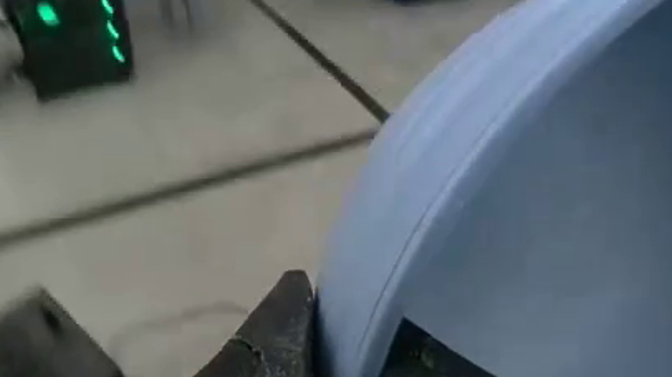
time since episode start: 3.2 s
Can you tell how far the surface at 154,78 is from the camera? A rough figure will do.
Maybe 2.5 meters.
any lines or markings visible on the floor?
Yes, dark straight lines run across the pale floor and meet near the bowl's edge.
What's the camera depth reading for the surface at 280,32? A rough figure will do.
The camera is 2.9 meters from the surface at 280,32.
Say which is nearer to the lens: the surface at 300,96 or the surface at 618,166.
The surface at 618,166 is the nearer one.
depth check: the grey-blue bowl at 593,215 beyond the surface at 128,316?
No
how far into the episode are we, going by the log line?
3.2 s
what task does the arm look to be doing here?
picking up or moving a bowl
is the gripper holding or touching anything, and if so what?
the rim of a grey-blue bowl
